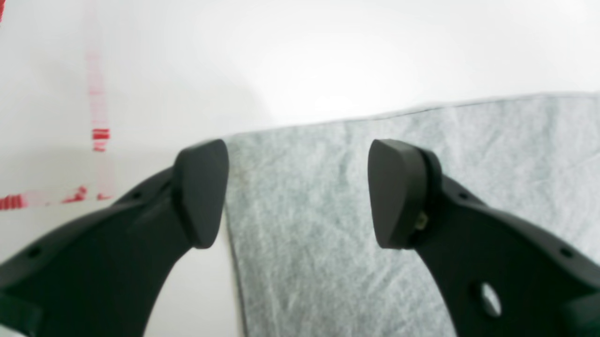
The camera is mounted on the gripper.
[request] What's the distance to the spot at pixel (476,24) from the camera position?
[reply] I'd estimate 22.6 centimeters.
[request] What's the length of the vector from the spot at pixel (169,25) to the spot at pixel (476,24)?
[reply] Around 25.7 centimeters.
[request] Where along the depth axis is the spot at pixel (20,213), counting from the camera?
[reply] That's 16.0 centimeters.
